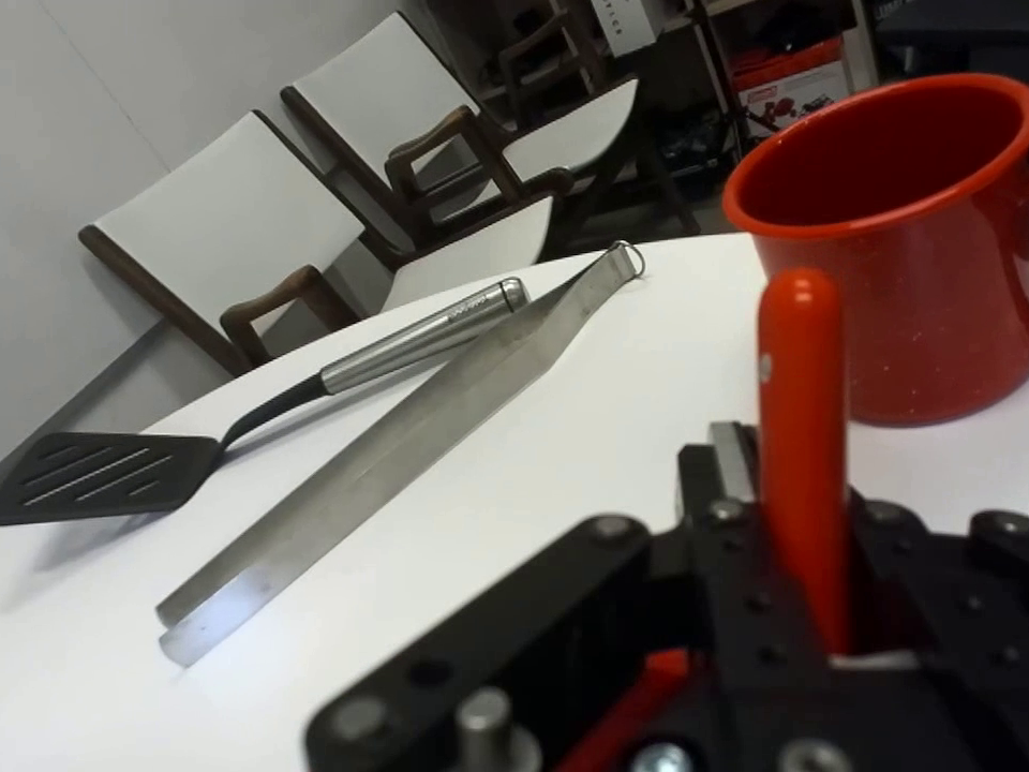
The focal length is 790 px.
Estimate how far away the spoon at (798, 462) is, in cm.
11.9
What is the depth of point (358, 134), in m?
1.886
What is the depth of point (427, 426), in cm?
36.5
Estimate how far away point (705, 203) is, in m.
2.380
